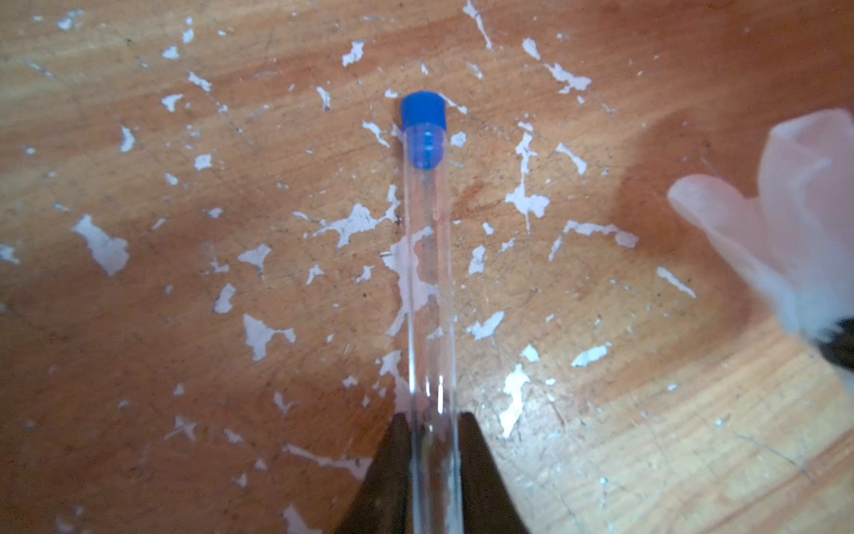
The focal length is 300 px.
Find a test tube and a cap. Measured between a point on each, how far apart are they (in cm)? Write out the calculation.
Test tube: pixel (437, 492), depth ~ 9.3 cm
Cap: pixel (422, 106), depth ~ 10.5 cm
Difference in the image plane ~ 11.8 cm
Depth difference = 10.5 - 9.3 = 1.2 cm
Total distance = sqrt(difference in the image plane**2 + depth difference**2) = sqrt(11.8**2 + 1.2**2) = 11.9 cm
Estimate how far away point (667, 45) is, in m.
0.133
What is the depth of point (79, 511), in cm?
8.2
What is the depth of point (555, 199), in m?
0.115
